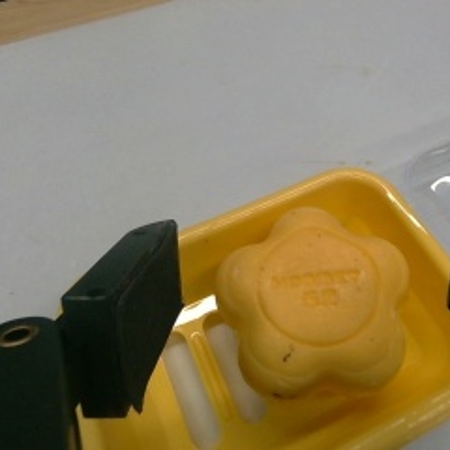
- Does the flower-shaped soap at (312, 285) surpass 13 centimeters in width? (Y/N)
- N
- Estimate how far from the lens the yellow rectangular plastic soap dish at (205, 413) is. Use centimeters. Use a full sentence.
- In camera coordinates, the yellow rectangular plastic soap dish at (205, 413) has a depth of 14.3 centimeters.
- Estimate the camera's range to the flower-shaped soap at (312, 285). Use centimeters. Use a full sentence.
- The estimated depth of the flower-shaped soap at (312, 285) from the camera is 12.4 centimeters.
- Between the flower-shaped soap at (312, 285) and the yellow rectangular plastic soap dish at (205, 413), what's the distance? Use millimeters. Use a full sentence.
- The estimated distance from the yellow rectangular plastic soap dish at (205, 413) to the flower-shaped soap at (312, 285) is 63 millimeters.
